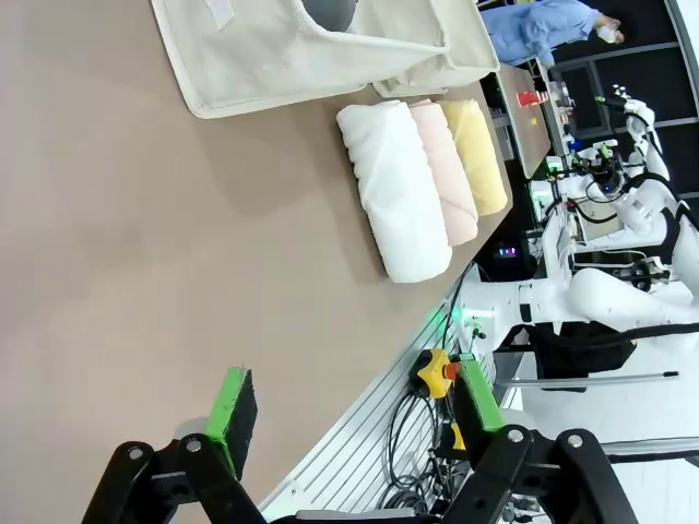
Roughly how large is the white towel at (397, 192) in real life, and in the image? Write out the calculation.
True span ≈ 20.1 cm
Edge pixels: (372, 106), (423, 280)
Apparent span = √((423 − 372)² + (280 − 106)²) = 181 px
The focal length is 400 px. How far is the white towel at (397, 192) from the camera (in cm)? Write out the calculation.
Distance from the camera = focal length × true span / apparent span = 400 × 20.1 / 181 = 44.4 cm
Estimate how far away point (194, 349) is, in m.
0.28
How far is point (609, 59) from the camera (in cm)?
322.4
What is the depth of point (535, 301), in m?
0.89
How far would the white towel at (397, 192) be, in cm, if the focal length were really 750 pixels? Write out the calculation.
Distance from the camera = focal length × true span / apparent span = 750 × 20.1 / 181 = 83.3 cm
